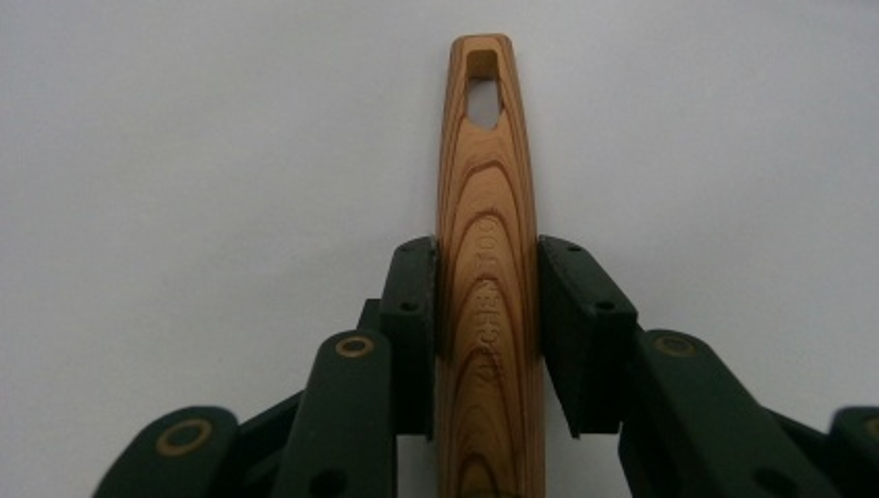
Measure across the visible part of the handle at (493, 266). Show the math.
Physical size ~ 1.8 cm
Edge pixels: (440, 266), (535, 266)
Apparent size = 535 - 440 = 95 px
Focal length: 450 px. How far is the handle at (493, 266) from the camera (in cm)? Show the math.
Distance from the camera = focal length * physical size / apparent size = 450 * 1.8 / 95 = 8.5 cm
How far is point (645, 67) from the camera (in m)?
0.117
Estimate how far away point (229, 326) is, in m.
0.108
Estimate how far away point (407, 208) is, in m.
0.112
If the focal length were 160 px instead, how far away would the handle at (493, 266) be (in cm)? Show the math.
Distance from the camera = focal length * physical size / apparent size = 160 * 1.8 / 95 = 3.0 cm
